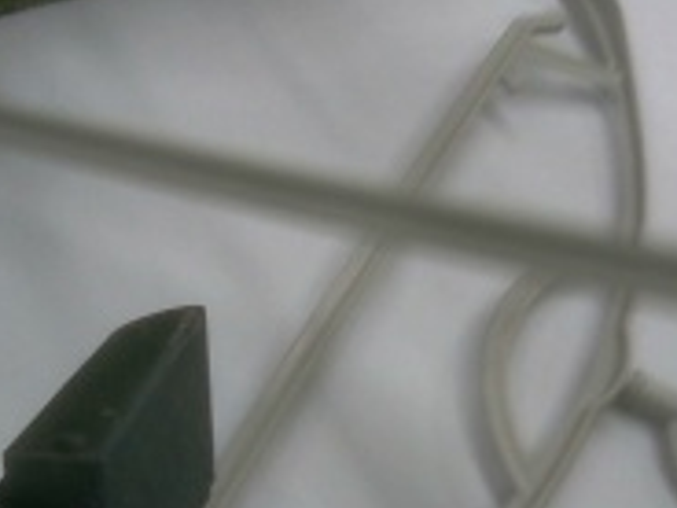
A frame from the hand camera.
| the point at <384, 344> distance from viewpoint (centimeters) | 28.8 |
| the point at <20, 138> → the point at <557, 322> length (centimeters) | 21.9 |
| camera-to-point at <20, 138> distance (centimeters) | 32.0 |
